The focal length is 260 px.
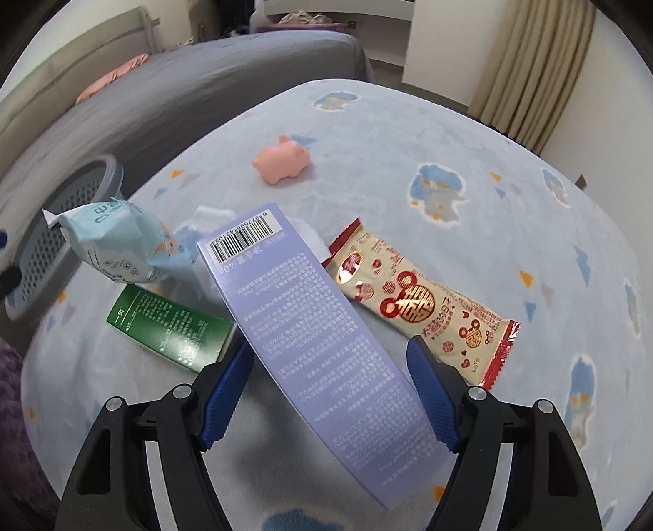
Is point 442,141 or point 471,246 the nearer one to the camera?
point 471,246

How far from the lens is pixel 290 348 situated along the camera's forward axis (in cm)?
9.3

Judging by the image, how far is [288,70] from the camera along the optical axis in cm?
55.3

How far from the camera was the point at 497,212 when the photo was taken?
0.663 ft

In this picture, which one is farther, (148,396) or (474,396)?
(148,396)

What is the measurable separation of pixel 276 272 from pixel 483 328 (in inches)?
4.75

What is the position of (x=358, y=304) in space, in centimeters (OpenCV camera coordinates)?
(1.9, 2.4, 15.2)

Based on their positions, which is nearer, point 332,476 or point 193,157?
point 332,476

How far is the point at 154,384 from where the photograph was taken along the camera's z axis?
120mm

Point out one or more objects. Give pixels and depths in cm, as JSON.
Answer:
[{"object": "green carton", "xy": [171, 328], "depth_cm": 10.4}, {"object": "pink pig toy", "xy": [283, 161], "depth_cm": 19.5}, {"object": "pale blue wrapper", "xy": [117, 242], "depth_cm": 7.2}, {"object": "blanket-covered bench", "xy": [496, 230], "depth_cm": 19.0}, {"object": "lilac box", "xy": [317, 342], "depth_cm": 9.5}]

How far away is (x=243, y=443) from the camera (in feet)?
0.352

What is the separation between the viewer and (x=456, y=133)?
0.281m

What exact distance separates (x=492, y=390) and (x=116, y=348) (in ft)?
0.834

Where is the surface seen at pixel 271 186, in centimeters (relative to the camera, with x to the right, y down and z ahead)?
(-4.7, -6.7, 20.6)

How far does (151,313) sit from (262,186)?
0.139m

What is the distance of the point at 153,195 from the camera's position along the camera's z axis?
0.206 m

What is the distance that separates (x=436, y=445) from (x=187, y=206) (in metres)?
0.239

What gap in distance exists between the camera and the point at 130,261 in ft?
0.269
